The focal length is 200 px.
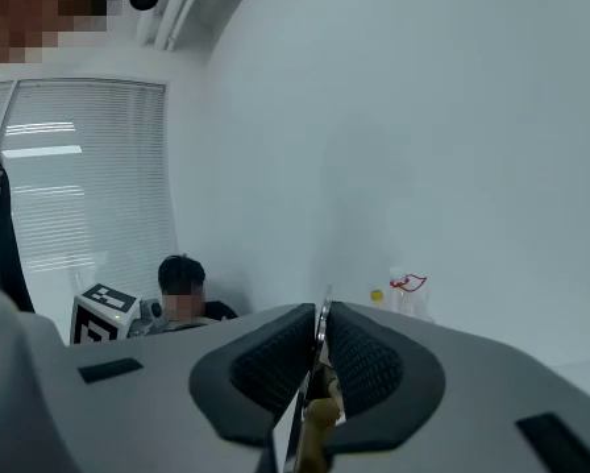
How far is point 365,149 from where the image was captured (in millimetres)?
400

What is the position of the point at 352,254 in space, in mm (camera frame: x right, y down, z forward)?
(143, 49, 491)

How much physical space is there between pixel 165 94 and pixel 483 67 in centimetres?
179.0

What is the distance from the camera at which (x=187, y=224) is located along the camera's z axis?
118.0 centimetres

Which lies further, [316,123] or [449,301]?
[316,123]

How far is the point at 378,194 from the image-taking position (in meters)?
0.41

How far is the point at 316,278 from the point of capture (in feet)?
1.96

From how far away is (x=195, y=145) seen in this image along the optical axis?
1.24m

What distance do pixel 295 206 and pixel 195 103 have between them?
1.35 m

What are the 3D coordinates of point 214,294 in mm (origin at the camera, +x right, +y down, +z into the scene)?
(-489, 354, 1184)

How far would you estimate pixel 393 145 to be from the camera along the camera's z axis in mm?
353

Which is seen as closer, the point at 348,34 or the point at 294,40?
the point at 348,34

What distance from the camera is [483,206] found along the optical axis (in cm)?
25.2

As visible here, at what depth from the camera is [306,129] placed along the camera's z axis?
0.52m

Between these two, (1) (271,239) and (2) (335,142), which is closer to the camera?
(2) (335,142)

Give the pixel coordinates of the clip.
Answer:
[286, 449]

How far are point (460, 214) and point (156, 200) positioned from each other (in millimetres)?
1418

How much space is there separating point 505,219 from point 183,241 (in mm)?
1382
